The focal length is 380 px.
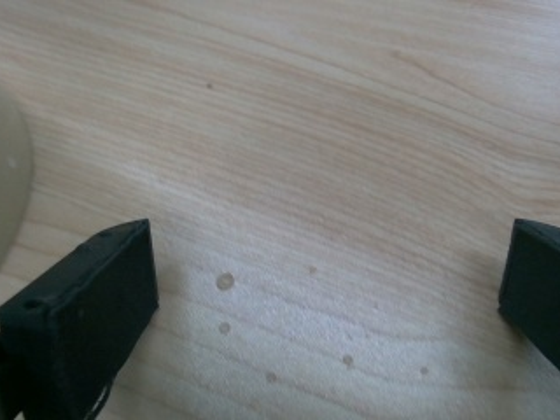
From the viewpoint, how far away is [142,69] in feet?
0.460

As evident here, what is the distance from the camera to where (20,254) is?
4.24 inches

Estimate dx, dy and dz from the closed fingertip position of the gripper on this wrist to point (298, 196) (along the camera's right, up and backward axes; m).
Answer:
(-0.008, 0.010, -0.001)

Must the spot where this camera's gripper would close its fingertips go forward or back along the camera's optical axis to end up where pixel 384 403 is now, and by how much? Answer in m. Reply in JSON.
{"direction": "back", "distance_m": 0.025}

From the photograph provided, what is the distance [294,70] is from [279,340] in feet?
0.305

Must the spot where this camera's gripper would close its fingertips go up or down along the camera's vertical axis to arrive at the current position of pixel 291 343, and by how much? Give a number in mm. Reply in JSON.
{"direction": "down", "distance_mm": 27}

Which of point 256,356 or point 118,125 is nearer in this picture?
point 256,356

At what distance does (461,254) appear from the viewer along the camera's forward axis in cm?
10.3

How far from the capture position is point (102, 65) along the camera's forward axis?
142 millimetres

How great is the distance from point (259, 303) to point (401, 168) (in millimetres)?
59

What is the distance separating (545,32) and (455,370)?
13.5 cm

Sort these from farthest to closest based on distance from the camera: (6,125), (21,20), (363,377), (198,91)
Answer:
(21,20) > (198,91) > (6,125) > (363,377)

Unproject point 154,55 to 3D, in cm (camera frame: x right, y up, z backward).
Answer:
(-4.6, 5.8, -14.3)

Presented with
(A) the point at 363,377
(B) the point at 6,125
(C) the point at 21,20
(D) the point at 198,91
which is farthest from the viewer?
(C) the point at 21,20

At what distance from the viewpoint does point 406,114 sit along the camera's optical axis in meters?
0.126

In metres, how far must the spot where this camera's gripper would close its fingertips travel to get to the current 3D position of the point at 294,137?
0.033

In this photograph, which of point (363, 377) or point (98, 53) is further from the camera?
point (98, 53)

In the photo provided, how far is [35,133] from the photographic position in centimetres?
12.8

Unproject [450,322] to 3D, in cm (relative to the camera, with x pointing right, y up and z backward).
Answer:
(4.4, -2.9, -9.5)

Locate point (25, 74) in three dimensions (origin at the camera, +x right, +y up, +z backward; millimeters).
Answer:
(-92, 49, -141)

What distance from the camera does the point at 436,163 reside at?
11.7 cm

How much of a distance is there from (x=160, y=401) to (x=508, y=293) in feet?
0.281

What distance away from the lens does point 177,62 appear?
14.1cm

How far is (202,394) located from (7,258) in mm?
67

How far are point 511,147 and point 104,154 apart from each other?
130 millimetres

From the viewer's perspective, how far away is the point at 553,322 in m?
0.070

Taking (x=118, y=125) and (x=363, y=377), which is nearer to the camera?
(x=363, y=377)
